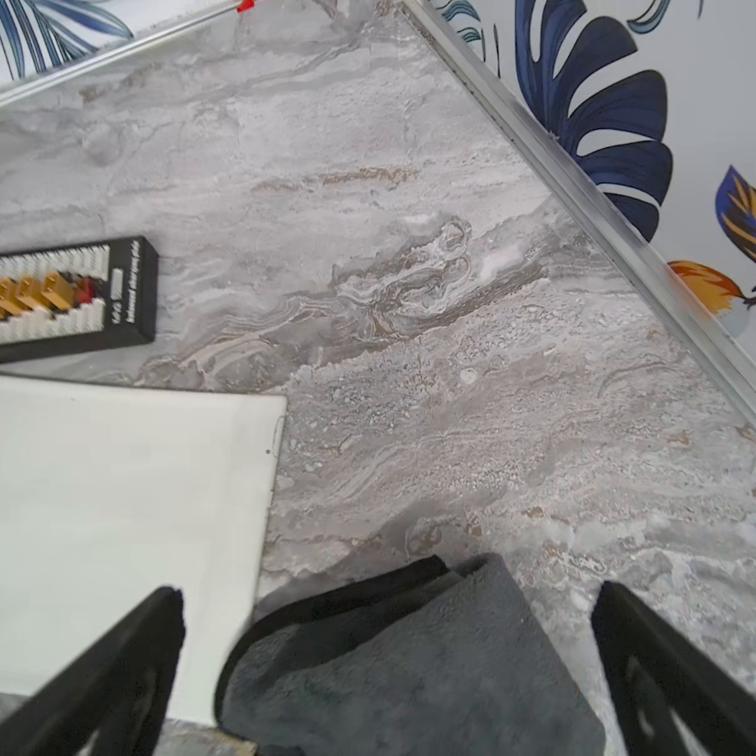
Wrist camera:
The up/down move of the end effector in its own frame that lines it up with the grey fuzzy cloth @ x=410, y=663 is 12 centimetres down.
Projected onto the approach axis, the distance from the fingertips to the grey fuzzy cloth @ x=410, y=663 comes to 6 centimetres.
